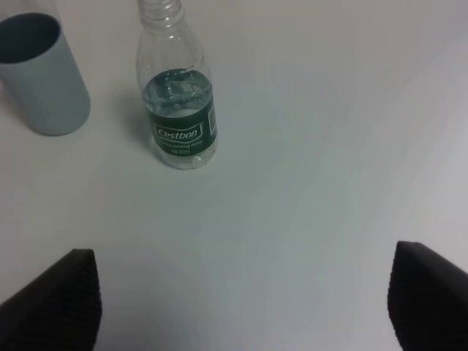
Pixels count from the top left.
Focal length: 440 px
| axial distance tip to the bottle at [178, 102] | 24.9 centimetres. |
| axial distance tip to the cup at [41, 72] | 29.5 centimetres. |
| the bottle at [178, 102] lateral side vs the fingertips | Left. |
| alignment offset from the gripper's centerline to the cup at [41, 72] | Left by 16.0 centimetres, up by 0.6 centimetres. |
